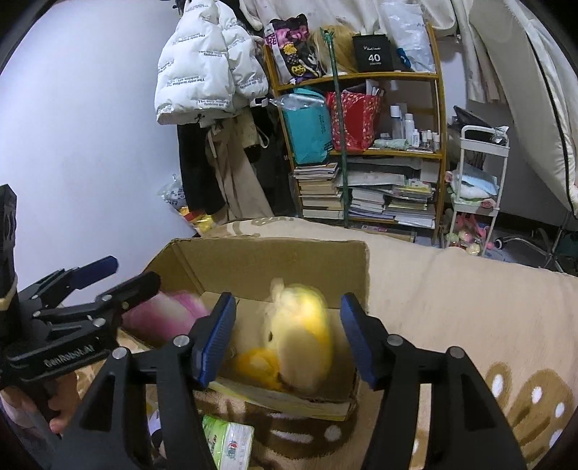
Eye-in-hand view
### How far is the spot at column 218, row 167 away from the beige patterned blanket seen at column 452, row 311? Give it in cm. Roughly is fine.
102 centimeters

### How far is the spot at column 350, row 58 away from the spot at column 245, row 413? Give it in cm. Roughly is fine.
107 centimeters

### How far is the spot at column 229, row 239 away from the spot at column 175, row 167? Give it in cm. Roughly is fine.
108 centimeters

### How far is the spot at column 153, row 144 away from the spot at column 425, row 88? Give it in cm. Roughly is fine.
139 centimeters

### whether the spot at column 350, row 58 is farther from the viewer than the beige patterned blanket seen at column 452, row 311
yes

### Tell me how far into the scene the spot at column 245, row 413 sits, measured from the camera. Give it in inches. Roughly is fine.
7 inches

